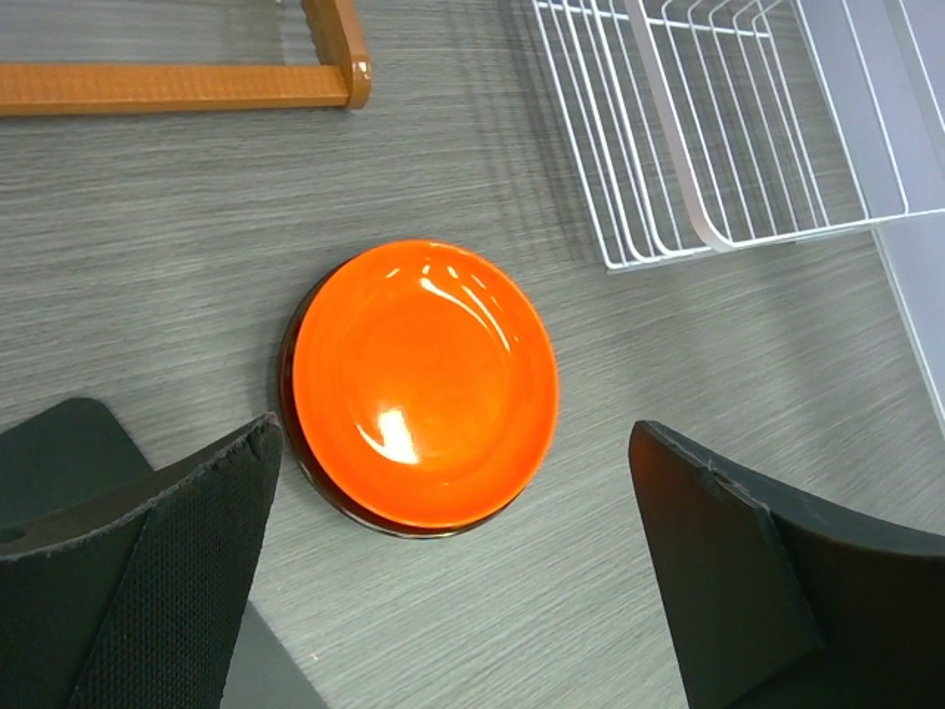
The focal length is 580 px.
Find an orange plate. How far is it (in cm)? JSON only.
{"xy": [424, 375], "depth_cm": 31.7}
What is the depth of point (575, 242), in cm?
40.6
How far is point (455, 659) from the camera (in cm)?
31.0
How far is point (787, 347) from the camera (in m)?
0.492
